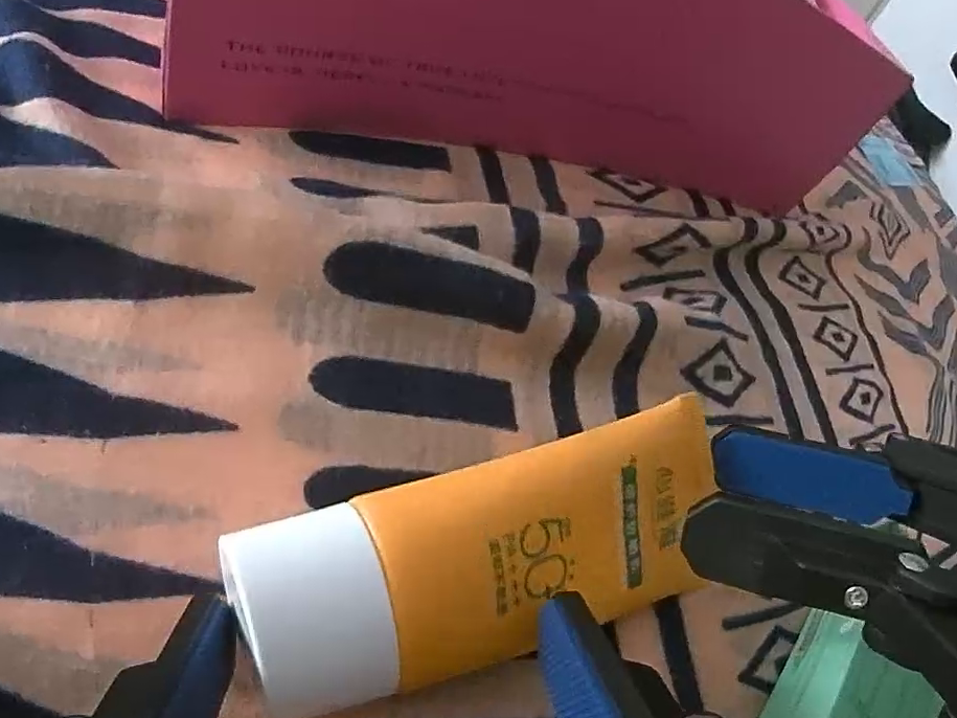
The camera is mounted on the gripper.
[request] Is the white cap @ (302, 580) too broad to fit between fingers with a 2.3 inches opening? Reply YES or NO.
[reply] NO
[request] which way must the white cap @ (302, 580) travel sideways to end up centred in the photo?
[reply] right
